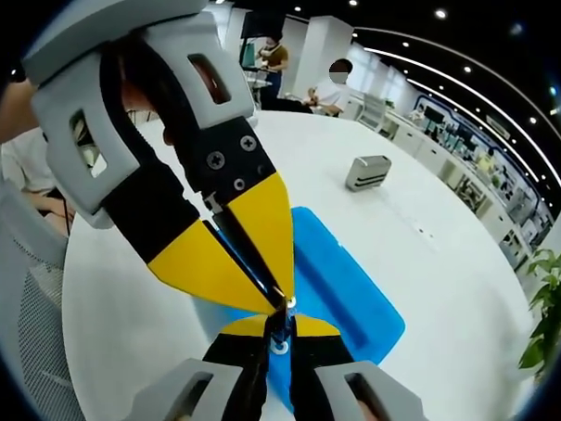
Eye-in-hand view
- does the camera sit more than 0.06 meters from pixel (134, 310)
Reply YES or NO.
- YES.
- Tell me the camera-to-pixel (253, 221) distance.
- Approximately 0.07 meters.
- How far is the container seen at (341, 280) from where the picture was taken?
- Approximately 0.19 meters.
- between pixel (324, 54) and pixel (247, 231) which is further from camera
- Pixel (324, 54).
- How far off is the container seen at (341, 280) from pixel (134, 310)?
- Approximately 0.22 meters.
